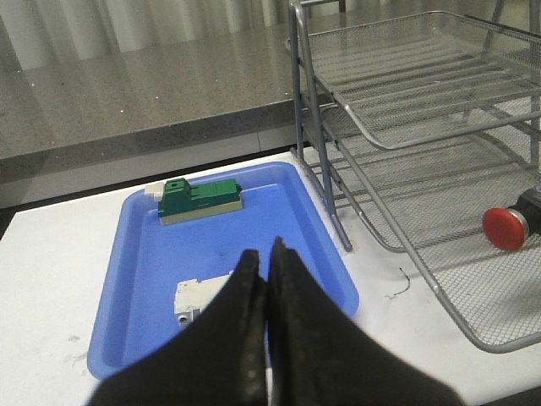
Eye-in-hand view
the spot at pixel (349, 107) distance from lens = 397 mm
foreground pick, the spot at pixel (238, 100) vs the spot at pixel (400, 312) = the spot at pixel (400, 312)
depth at the spot at pixel (107, 21) = 1150 mm
the spot at pixel (275, 131) distance from viewpoint = 717 mm
lens-to-spot at pixel (396, 92) distance = 494 mm
the spot at pixel (183, 217) depth value = 587 mm
